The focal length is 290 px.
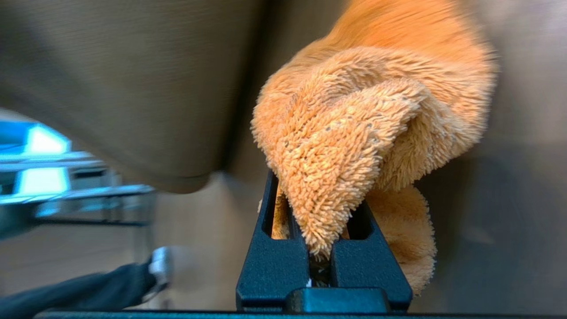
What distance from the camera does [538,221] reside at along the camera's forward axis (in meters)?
0.12

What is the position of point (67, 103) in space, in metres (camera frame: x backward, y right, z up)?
(-0.260, -0.195, 0.052)

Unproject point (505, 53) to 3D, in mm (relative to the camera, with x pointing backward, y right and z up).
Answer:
(-123, 96, 46)

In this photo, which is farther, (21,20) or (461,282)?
(21,20)

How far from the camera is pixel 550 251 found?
0.370 ft

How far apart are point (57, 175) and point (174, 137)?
1036 mm

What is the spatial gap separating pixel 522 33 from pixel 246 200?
0.938 feet

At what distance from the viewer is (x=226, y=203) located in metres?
0.41

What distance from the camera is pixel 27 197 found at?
39.88 inches

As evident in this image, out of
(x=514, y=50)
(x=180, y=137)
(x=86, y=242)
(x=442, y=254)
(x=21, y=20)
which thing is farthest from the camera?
(x=86, y=242)

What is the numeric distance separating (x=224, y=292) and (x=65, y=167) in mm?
965

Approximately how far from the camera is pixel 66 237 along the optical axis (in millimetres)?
1529

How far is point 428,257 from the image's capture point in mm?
121

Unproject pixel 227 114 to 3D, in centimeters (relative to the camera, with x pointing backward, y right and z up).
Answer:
(-30.3, -5.9, 4.9)

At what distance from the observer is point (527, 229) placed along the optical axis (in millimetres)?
119

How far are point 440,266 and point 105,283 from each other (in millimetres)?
1166

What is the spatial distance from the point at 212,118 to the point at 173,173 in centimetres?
8.2

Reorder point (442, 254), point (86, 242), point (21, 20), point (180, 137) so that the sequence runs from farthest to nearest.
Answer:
point (86, 242)
point (180, 137)
point (21, 20)
point (442, 254)

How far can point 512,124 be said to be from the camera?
0.12 m

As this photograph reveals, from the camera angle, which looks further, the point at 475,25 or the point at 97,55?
the point at 97,55

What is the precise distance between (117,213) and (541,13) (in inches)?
73.60

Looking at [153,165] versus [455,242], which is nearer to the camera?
[455,242]

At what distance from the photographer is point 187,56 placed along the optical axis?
0.23 m
